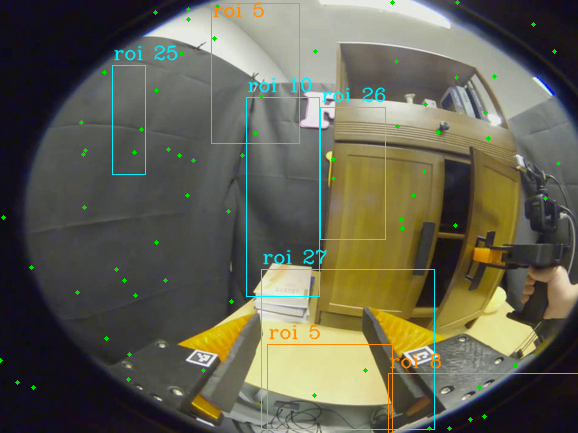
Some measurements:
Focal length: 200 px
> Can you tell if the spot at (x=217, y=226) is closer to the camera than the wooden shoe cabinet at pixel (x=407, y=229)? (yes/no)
no
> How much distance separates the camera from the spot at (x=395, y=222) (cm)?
43.2
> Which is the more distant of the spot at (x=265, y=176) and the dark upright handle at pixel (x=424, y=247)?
spot at (x=265, y=176)
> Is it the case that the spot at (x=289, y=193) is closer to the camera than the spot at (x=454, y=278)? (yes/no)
no
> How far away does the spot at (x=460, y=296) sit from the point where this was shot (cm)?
36.5
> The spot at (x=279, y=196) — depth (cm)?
107.8
